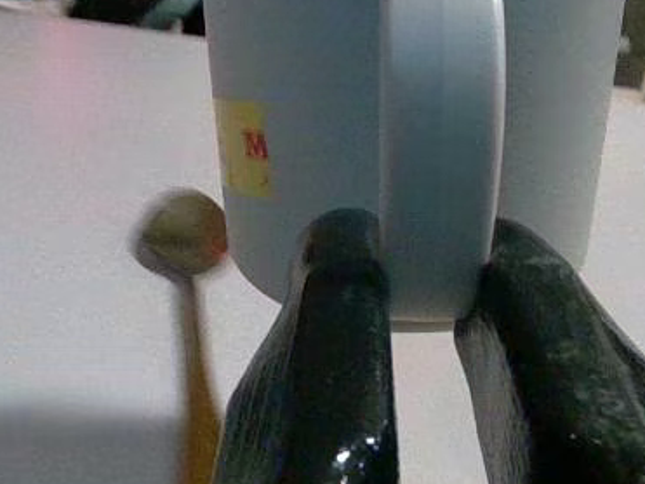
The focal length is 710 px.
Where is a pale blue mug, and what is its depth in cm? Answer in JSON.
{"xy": [409, 40], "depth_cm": 7.8}
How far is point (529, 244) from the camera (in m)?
0.09
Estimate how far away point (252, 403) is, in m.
0.07
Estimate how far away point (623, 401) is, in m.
0.06
